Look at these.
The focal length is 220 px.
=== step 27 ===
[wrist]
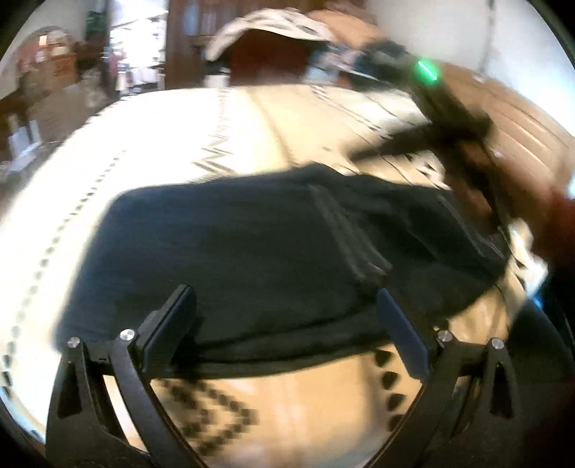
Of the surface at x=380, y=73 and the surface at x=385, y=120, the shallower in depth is the surface at x=385, y=120.
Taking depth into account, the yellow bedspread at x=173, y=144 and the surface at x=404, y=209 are 43.2 cm apart.
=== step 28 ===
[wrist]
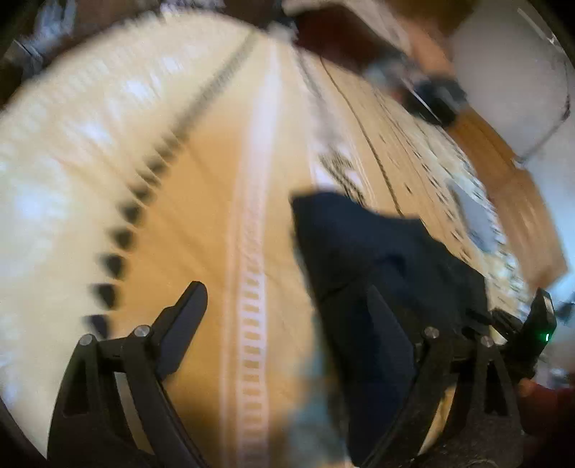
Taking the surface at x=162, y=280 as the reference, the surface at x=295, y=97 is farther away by 26.0 cm.
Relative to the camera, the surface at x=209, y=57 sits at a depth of 31.3 cm.
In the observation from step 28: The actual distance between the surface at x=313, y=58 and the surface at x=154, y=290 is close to 106.4 cm.
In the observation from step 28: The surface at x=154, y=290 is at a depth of 10.8 cm.
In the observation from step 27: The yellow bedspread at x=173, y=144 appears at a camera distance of 38.5 cm.
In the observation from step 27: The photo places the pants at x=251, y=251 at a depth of 18.5 cm.
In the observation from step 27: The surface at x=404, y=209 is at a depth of 27.0 cm.
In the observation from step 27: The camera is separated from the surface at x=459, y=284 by 18.9 cm.
